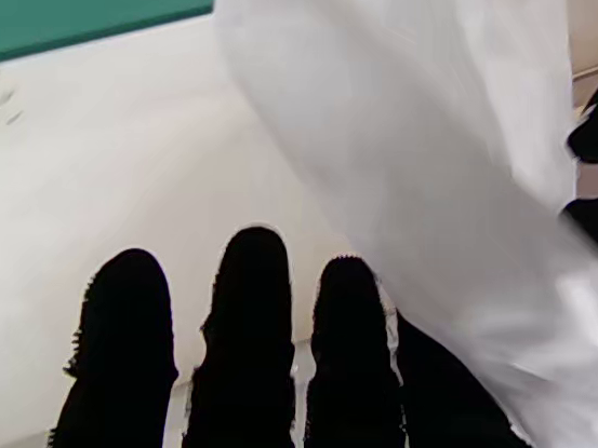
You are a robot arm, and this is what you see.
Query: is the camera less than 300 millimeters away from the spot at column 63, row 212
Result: No.
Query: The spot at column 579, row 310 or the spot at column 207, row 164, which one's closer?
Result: The spot at column 579, row 310.
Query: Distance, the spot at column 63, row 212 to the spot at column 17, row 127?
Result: 105 millimeters.
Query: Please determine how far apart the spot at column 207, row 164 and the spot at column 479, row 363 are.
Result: 633 millimeters.
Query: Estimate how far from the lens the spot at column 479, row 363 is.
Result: 101 millimeters.
